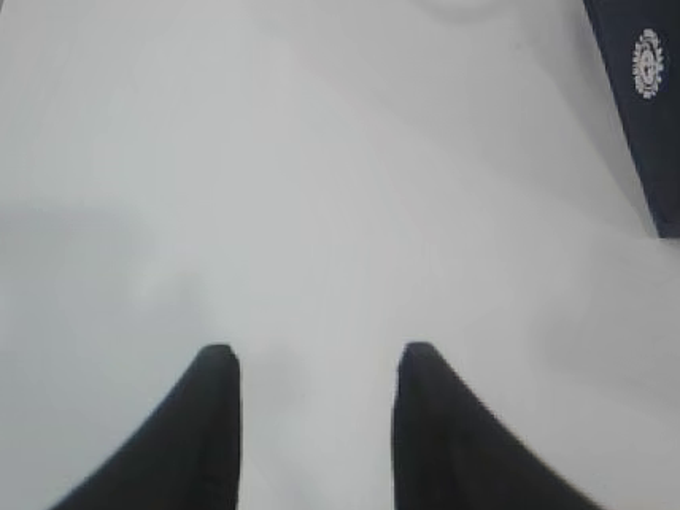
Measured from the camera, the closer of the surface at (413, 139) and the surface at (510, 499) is the surface at (510, 499).
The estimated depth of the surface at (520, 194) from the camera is 16.6in.
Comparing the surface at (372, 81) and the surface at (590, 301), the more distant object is the surface at (372, 81).
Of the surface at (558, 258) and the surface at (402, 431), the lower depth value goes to the surface at (402, 431).
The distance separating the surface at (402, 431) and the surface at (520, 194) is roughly 12.9in.
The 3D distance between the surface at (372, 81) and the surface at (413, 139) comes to 1.9in.
